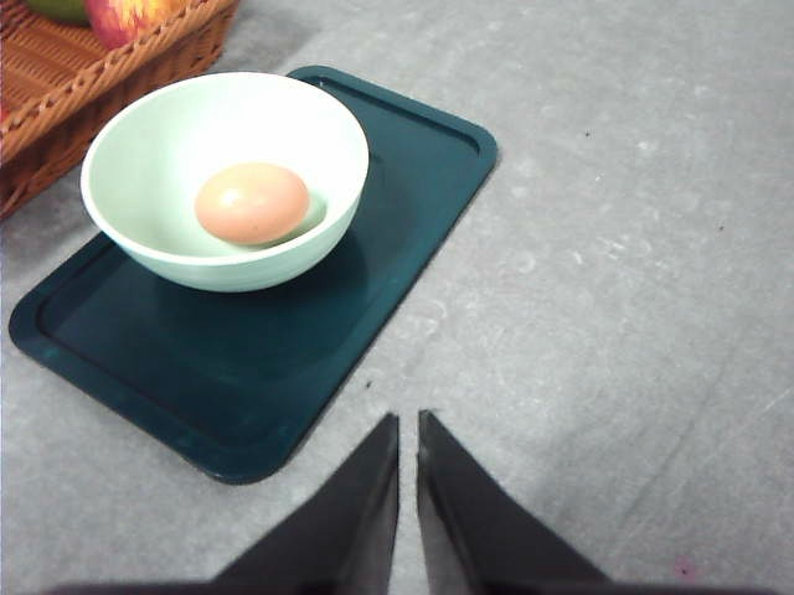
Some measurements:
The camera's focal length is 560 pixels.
object width the bowl	13 cm
